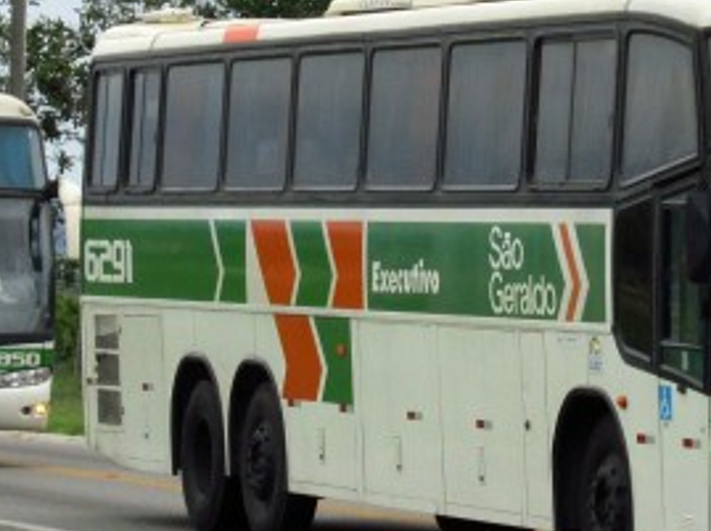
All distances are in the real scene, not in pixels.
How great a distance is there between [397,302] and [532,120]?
82.2 inches

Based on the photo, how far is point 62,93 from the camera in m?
55.2

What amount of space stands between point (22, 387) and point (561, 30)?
1485 centimetres

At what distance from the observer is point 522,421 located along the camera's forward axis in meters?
20.6

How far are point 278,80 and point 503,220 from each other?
3567 mm

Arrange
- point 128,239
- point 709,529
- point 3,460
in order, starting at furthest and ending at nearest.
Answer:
point 3,460 > point 128,239 > point 709,529

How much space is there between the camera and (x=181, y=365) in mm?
25388

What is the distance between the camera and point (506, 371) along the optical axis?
68.2ft

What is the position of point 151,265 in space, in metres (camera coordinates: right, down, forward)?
(-1.44, 0.00, 25.84)

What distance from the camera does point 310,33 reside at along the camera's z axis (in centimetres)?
2345

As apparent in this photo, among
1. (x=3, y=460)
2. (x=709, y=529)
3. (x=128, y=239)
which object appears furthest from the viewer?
(x=3, y=460)

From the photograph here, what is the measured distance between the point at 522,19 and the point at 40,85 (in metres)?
34.8

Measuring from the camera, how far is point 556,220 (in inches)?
792

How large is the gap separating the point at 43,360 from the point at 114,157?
822 cm

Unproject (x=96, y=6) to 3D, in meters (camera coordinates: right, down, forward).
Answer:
(-4.04, -4.04, 56.91)

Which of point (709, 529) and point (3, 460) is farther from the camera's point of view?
point (3, 460)

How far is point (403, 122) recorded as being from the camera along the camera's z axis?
2209cm

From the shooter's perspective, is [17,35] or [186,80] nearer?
[186,80]

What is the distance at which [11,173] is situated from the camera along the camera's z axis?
34271mm

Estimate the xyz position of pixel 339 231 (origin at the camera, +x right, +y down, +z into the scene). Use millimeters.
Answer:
(-99, -215, 22877)

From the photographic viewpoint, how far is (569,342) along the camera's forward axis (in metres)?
20.0

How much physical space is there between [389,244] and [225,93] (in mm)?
2892

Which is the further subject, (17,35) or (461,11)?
(17,35)
